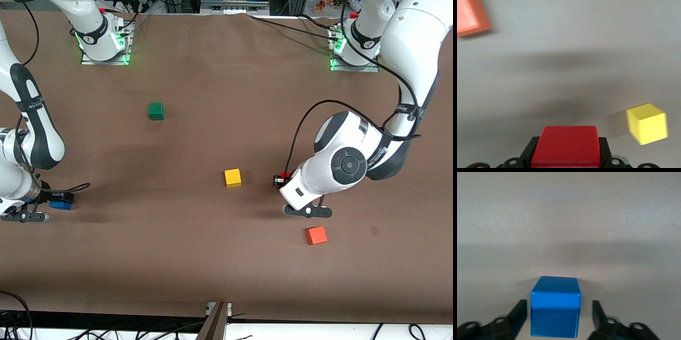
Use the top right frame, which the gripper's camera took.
the yellow cube at [647, 124] est. width (inches) = 3.0
the yellow cube at [647, 124] vs the red block at [565, 148] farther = yellow cube
est. distance the red block at [565, 148] to the yellow cube at [647, 124] (inches) = 8.3
